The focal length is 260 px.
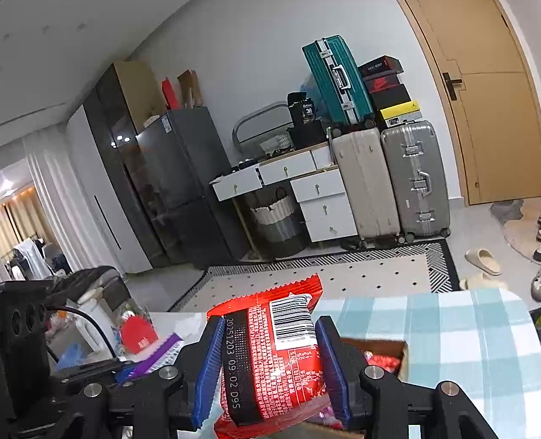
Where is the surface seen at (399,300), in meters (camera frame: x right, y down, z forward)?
(0.284, 0.169, 0.502)

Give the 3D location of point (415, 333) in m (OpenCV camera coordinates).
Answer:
(0.271, 0.202, 0.396)

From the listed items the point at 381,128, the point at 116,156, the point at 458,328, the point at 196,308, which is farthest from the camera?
the point at 116,156

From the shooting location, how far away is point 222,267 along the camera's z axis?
232.7cm

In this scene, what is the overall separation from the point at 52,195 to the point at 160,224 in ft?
5.494

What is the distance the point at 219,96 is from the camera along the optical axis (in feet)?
7.341

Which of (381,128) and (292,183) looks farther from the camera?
(292,183)

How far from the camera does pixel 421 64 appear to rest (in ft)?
4.895

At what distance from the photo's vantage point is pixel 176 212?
7.554 ft

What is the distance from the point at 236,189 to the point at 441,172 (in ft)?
4.644

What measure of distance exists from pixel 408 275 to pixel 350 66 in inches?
50.71

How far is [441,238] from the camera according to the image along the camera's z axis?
1.433 meters

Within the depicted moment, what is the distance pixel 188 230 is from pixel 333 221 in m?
1.306

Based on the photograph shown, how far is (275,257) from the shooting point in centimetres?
209.1

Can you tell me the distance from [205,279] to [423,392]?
2293 mm

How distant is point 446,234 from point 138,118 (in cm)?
273.8

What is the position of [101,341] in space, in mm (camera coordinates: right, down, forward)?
(-685, 460, 802)

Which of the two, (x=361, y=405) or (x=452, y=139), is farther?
(x=452, y=139)

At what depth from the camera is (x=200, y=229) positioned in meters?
2.256

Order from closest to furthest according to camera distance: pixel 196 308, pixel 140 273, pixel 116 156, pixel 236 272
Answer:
pixel 196 308, pixel 236 272, pixel 116 156, pixel 140 273

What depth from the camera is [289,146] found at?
1.877m

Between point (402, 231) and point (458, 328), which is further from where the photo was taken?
point (402, 231)

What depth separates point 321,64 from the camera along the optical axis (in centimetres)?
143.6
